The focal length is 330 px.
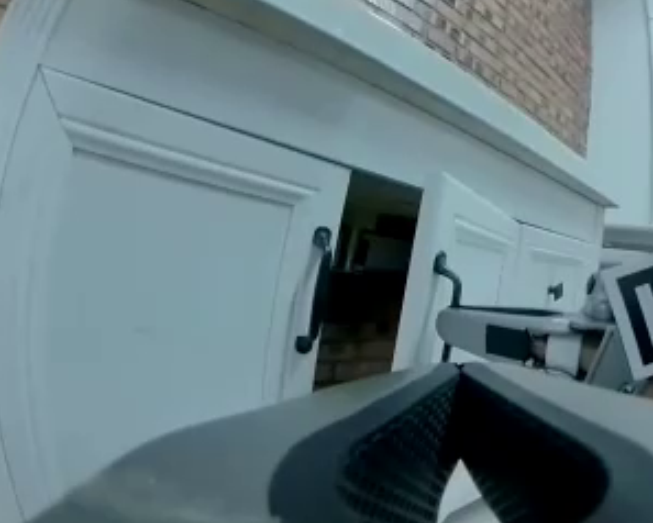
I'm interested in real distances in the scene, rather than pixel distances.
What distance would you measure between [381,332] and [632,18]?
1.989 metres

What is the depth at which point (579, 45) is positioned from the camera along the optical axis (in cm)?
110.7

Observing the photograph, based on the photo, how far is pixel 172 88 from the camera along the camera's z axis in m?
0.260

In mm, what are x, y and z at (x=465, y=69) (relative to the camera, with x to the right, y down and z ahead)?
(420, -625, 891)

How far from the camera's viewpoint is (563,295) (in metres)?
0.528

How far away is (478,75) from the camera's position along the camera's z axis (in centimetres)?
91.5

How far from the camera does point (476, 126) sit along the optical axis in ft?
1.168

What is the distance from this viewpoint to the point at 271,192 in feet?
1.014

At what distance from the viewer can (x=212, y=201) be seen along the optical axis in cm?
29.3

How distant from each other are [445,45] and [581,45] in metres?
1.049

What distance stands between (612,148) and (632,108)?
23.1 cm

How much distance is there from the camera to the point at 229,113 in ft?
0.923

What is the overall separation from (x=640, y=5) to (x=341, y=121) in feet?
6.615

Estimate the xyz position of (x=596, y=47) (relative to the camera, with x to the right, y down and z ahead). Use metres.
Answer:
(1.399, -1.146, 1.134)

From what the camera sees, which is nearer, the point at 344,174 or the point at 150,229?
the point at 150,229

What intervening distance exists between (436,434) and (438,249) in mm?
185

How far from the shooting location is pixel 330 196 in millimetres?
331

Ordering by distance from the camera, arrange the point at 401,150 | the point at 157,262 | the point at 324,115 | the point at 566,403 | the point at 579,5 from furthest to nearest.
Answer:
the point at 579,5, the point at 401,150, the point at 324,115, the point at 157,262, the point at 566,403

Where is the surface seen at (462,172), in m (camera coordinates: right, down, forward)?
(0.171, -0.112, 0.389)

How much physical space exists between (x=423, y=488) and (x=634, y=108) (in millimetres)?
1817

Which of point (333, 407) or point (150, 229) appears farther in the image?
point (150, 229)

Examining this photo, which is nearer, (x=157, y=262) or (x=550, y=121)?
(x=157, y=262)

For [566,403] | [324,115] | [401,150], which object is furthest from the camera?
[401,150]
